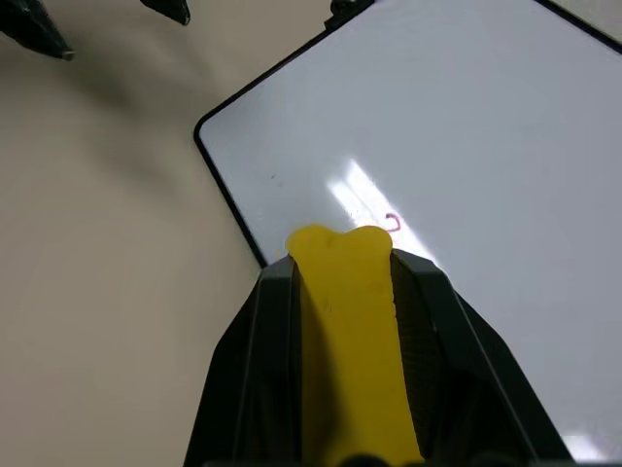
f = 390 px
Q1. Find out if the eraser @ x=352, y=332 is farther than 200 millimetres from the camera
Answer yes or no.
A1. no

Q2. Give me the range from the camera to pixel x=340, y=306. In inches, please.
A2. Roughly 3.7 inches.

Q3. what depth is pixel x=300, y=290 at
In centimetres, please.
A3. 9.7 centimetres or so.

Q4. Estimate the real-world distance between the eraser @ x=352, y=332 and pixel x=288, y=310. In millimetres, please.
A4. ~26 millimetres

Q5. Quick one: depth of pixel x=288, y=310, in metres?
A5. Estimated at 0.074 metres.

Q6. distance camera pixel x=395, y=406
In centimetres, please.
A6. 8.5 centimetres from the camera.

